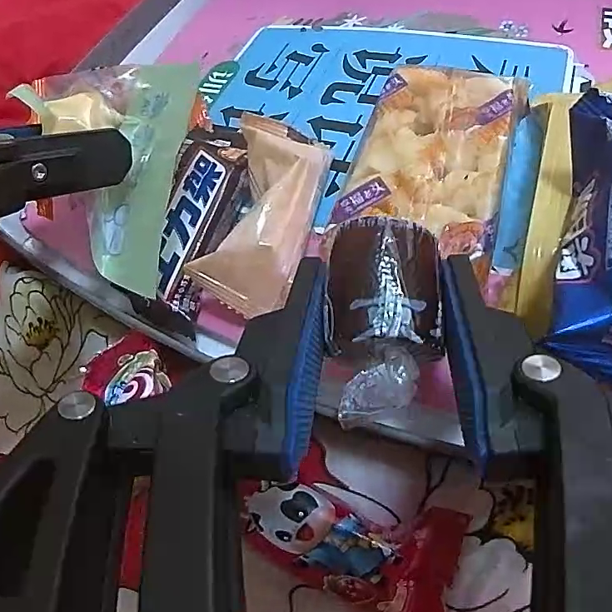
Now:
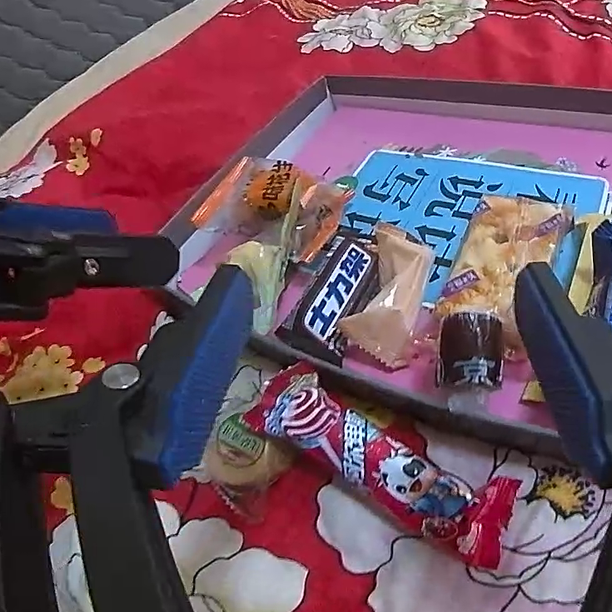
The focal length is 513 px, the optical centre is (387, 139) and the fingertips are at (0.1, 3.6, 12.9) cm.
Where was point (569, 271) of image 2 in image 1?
[527, 179]
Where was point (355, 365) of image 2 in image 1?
[216, 324]
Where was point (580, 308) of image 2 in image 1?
[553, 243]
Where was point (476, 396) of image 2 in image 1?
[396, 370]
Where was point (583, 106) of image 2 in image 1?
out of view
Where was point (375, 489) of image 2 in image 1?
[247, 533]
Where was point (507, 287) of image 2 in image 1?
[433, 206]
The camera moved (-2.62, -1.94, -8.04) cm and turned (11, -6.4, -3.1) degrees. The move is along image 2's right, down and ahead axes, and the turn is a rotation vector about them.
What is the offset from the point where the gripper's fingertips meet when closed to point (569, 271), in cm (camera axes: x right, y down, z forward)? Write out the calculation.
In image 1: (527, 179)
Lens distortion: too large to triangulate
Depth ≈ 21.4 cm
Right of the camera ≈ 8.1 cm
Down from the camera ≈ 5.9 cm
Offset = (right, down, depth) - fingertips = (8.1, 5.9, 21.4) - (0.1, 3.6, 12.9) = (8.0, 2.3, 8.5) cm
Would the fingertips close on that exact spot? no
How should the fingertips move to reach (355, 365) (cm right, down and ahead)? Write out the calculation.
In image 1: (216, 324)
Lens distortion: too large to triangulate
Depth ≈ 22.6 cm
Right of the camera ≈ -1.5 cm
Down from the camera ≈ 10.7 cm
Offset = (right, down, depth) - fingertips = (-1.5, 10.7, 22.6) - (0.1, 3.6, 12.9) = (-1.6, 7.1, 9.7) cm
Would the fingertips close on that exact spot? no
